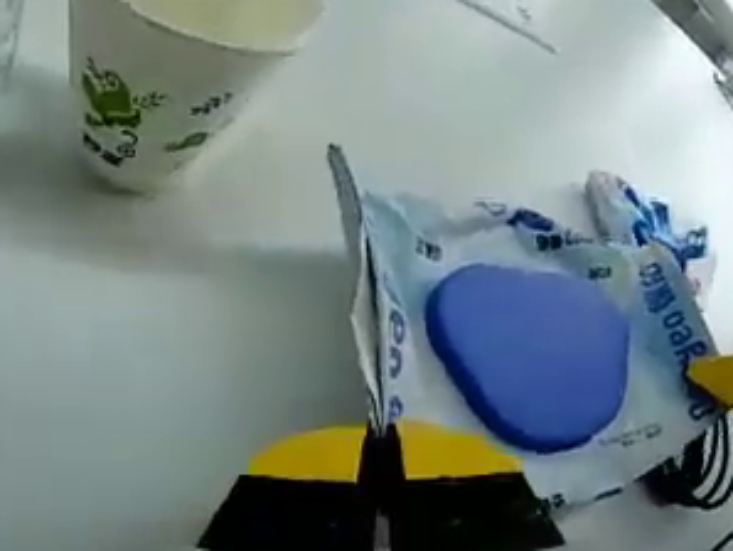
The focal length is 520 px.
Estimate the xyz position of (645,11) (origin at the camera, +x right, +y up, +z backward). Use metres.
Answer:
(0.603, 0.546, -0.888)

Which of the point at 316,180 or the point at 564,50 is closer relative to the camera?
the point at 316,180

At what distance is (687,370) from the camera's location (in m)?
0.206

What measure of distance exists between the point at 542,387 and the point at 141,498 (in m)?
0.137

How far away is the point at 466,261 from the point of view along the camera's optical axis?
0.639 feet

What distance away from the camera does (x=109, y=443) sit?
132 mm

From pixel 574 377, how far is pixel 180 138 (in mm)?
161

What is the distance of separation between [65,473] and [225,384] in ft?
0.194

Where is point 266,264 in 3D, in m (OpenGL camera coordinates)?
(-0.036, 0.004, -0.184)

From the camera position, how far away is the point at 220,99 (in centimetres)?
12.6

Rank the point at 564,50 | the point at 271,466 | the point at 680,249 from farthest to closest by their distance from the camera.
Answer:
the point at 564,50, the point at 680,249, the point at 271,466

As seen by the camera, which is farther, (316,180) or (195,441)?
(316,180)

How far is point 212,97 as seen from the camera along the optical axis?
12.4cm

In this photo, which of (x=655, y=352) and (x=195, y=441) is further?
(x=655, y=352)

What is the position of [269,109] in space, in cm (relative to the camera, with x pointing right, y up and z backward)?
(-4.3, 7.1, -21.4)

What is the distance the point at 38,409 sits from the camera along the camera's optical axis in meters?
0.123

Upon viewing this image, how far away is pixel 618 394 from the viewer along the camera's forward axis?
0.194 metres

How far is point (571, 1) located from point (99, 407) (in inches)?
26.07

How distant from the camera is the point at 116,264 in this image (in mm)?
154

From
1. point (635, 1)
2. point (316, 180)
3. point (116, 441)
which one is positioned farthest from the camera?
point (635, 1)

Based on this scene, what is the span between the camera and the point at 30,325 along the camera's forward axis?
131 millimetres

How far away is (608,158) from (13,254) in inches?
16.16

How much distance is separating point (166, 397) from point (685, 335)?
22.2cm
